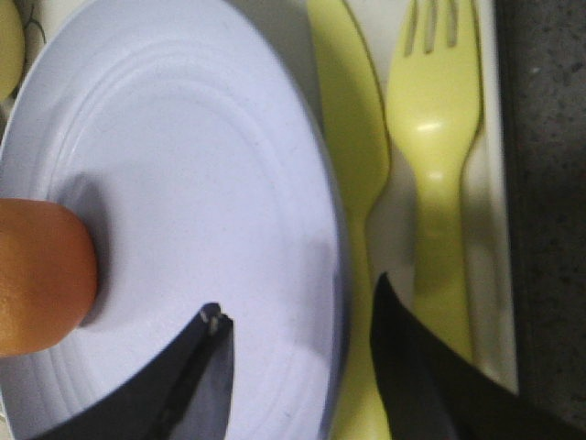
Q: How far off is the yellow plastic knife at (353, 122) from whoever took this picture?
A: 0.143 meters
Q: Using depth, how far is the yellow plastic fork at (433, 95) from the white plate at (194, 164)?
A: 0.103 meters
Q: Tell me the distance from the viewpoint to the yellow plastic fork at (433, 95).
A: 0.124 meters
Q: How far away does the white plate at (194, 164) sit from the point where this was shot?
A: 0.189 meters
